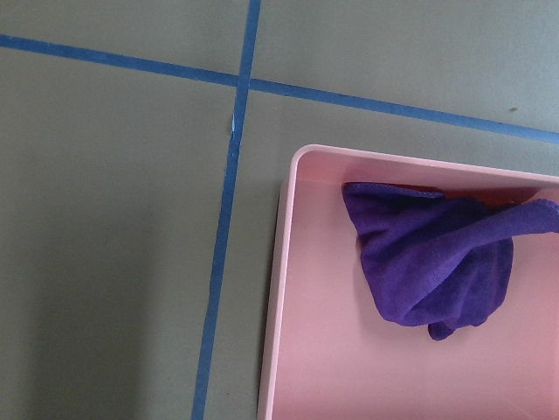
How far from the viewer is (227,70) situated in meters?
0.35

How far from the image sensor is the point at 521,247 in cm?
37.8

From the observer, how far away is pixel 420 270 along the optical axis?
32.5 cm

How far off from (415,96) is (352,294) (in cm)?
18.8

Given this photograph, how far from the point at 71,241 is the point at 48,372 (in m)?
0.10

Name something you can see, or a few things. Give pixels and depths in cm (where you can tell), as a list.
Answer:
- purple cloth (437,262): 32.0 cm
- pink bin (288,306)

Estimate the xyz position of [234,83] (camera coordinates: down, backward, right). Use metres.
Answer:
(-0.107, -0.347, -0.040)

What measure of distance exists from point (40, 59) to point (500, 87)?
40.7cm

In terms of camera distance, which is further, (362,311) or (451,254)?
(362,311)

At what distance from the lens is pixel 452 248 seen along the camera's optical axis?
318 millimetres

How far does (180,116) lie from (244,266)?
13.7cm

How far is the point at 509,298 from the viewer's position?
0.37m

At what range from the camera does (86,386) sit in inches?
12.71

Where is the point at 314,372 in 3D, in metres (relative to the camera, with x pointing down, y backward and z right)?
(0.139, -0.345, 0.029)

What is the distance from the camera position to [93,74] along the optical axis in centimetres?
33.1

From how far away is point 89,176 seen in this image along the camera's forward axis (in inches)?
12.92

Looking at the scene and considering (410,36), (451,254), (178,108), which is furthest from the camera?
(410,36)

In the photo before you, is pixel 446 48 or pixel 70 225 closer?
pixel 70 225
